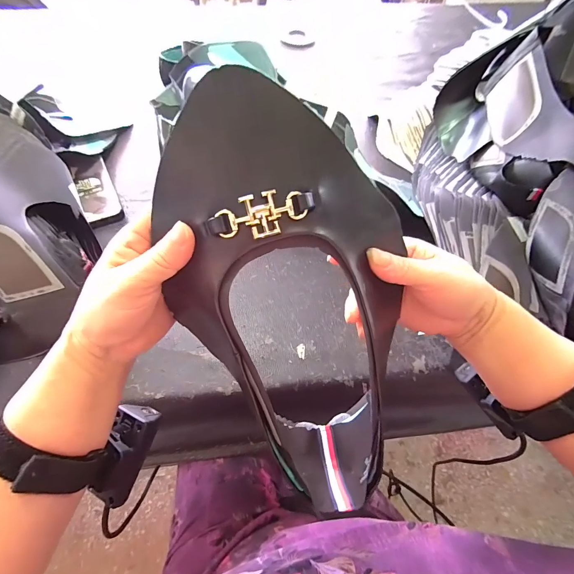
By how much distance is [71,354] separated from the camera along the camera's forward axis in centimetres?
19.0

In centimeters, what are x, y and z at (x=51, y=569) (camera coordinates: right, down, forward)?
(-59.6, 71.6, 74.0)

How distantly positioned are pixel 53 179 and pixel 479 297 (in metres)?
0.461

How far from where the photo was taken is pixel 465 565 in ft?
0.630

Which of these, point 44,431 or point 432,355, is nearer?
point 44,431

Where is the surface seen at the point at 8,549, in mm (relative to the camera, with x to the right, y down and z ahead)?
(-154, 146, 163)

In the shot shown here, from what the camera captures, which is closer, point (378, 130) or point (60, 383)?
point (60, 383)

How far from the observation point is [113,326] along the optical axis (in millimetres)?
188

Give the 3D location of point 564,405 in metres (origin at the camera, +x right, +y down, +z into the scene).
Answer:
(0.184, 0.080, 0.212)

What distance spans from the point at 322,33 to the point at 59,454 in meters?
1.026

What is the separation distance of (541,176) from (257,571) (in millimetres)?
437

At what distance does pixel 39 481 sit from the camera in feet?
0.563

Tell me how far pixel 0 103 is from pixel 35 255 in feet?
0.770

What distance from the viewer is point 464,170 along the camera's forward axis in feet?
1.406

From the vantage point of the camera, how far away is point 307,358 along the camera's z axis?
1.153 feet

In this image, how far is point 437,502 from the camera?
34.58 inches

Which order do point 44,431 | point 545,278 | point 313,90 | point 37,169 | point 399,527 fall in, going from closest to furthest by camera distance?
point 44,431 → point 399,527 → point 545,278 → point 37,169 → point 313,90

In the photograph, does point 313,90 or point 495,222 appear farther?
point 313,90

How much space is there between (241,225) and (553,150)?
1.100 ft

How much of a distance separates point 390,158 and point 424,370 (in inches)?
14.95

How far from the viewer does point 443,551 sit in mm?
205

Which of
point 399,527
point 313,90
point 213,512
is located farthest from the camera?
point 313,90

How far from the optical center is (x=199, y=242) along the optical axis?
0.197 metres
